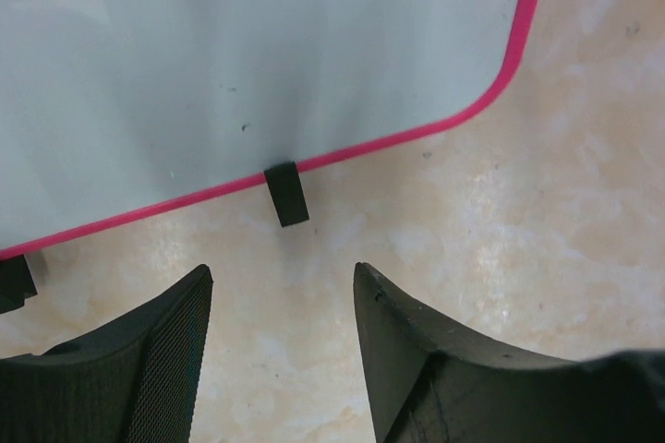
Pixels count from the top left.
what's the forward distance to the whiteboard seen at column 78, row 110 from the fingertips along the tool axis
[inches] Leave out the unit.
1.1

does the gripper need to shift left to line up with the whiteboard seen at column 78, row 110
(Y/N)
Y

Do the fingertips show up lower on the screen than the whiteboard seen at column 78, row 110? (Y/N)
Y

